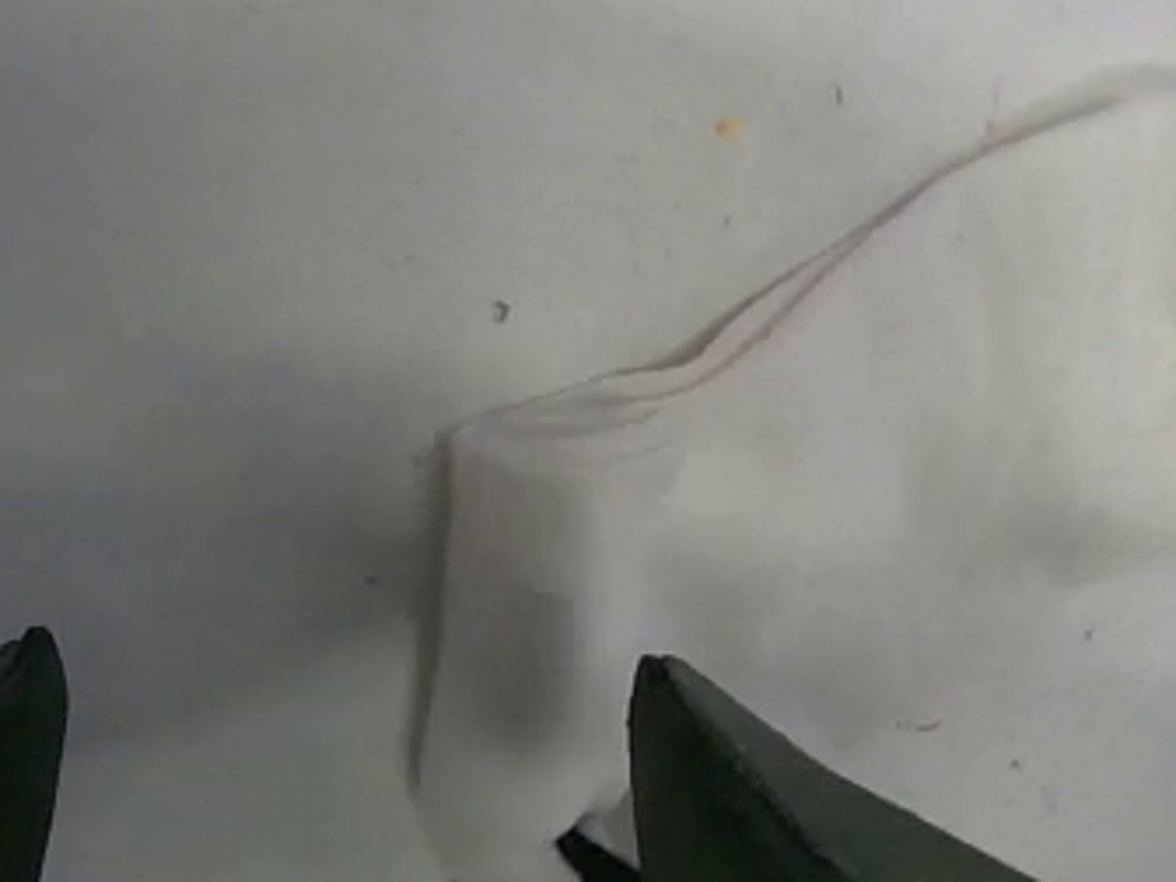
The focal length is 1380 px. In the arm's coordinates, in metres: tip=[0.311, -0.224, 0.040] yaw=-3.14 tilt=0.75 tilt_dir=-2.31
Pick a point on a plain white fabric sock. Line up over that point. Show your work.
Plain white fabric sock: pixel (985, 404)
Spot straight below the gripper: (216, 574)
Offset right in the picture ≈ 0.146 m
Offset up in the picture ≈ 0.004 m
Picture right, in the arm's axes = (cos(yaw), sin(yaw)) = (cos(-3.14), sin(-3.14)) = (-1.000, -0.002)
Picture up, in the arm's axes = (-sin(yaw), cos(yaw)) = (0.002, -1.000)
Move = offset right * picture right + offset up * picture up = 0.146 * (-1.000, -0.002) + 0.004 * (0.002, -1.000) = (-0.146, -0.004) m
Goal = tip + move = (0.311, -0.224) + (-0.146, -0.004) = (0.165, -0.228) m
Distance to move = sqrt((-0.146)^2 + (-0.004)^2) = 0.146 m
Lined up before the move (within 0.02 m)? 0.146 >= 0.02, so no
